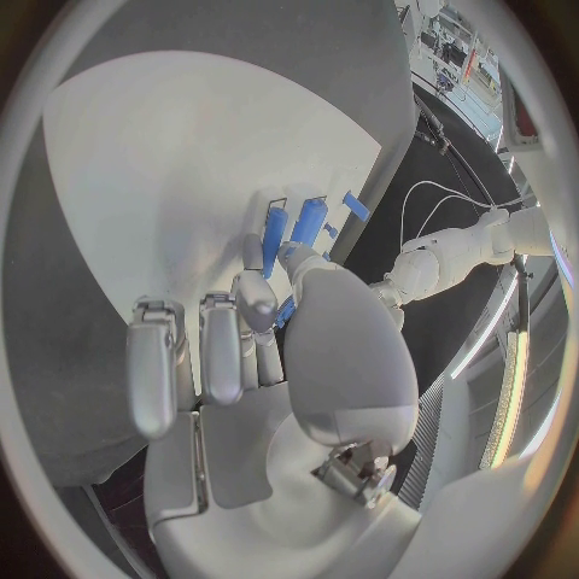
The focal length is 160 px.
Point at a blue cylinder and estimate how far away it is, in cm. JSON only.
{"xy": [314, 211], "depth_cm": 13.3}
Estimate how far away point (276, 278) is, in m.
0.24
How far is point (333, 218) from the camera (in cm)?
25.3
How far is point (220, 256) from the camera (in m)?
0.12
